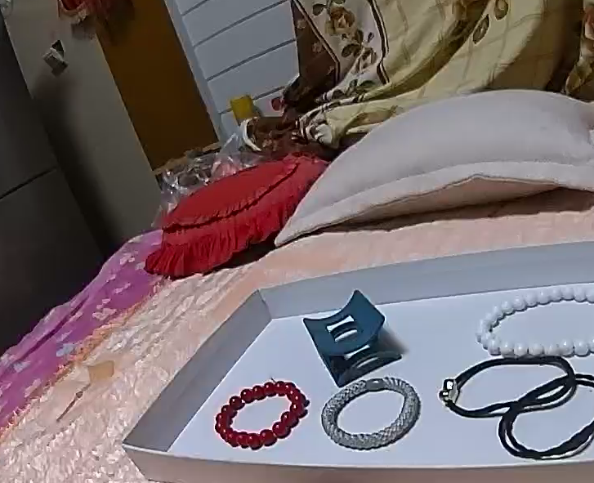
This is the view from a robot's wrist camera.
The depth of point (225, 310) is 0.52 m.
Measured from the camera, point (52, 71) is 1.82 m away.
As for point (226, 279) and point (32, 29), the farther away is point (32, 29).
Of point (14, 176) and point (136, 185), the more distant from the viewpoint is point (136, 185).
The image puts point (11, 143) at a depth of 1.50 m.
